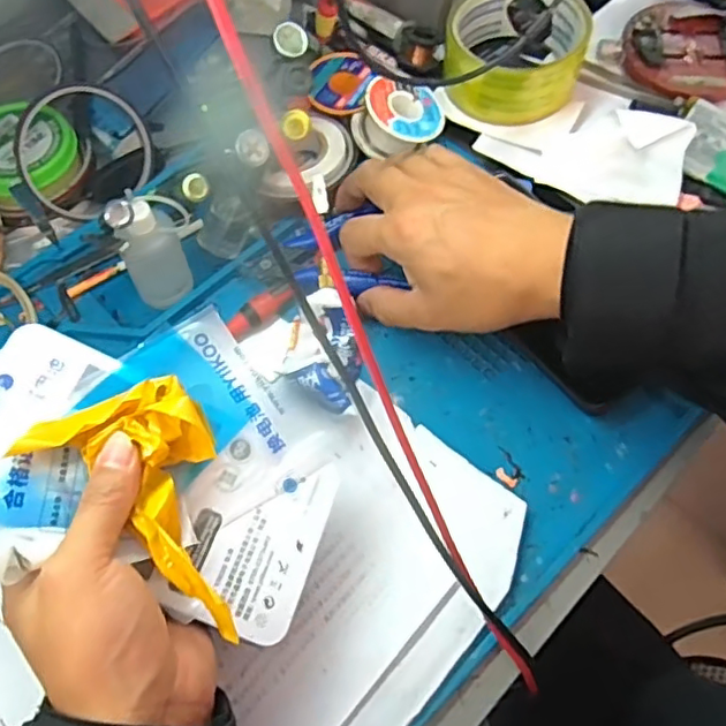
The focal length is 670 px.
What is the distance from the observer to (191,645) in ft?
0.905

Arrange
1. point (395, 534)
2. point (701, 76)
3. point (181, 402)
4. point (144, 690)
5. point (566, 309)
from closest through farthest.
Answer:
1. point (144, 690)
2. point (181, 402)
3. point (566, 309)
4. point (395, 534)
5. point (701, 76)

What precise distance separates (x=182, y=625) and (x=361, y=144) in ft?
1.033

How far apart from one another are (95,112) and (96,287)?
0.137m

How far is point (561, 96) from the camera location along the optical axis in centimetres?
44.0

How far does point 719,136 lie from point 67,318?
426 millimetres

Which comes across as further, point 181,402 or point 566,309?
point 566,309

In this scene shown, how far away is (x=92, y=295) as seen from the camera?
41.8 centimetres

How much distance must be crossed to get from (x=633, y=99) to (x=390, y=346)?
236 millimetres

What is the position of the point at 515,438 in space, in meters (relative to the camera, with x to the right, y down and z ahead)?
(0.086, 0.043, 0.388)

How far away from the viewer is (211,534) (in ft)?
0.997

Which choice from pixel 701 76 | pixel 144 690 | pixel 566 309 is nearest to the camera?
pixel 144 690

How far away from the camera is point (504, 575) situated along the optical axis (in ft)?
1.148

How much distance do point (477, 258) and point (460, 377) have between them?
9.0 cm

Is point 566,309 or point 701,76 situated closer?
point 566,309

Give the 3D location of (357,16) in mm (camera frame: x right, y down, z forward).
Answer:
(-5, -254, 486)

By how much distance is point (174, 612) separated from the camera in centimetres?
28.2

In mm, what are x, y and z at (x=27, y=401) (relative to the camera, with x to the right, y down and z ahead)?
(-152, 17, 295)

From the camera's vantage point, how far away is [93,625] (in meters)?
0.244

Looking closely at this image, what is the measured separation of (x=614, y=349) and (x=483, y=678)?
0.567ft

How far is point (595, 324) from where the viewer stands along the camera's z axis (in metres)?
0.317

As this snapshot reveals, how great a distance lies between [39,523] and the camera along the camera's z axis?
27.1cm

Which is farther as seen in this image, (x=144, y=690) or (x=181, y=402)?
(x=181, y=402)
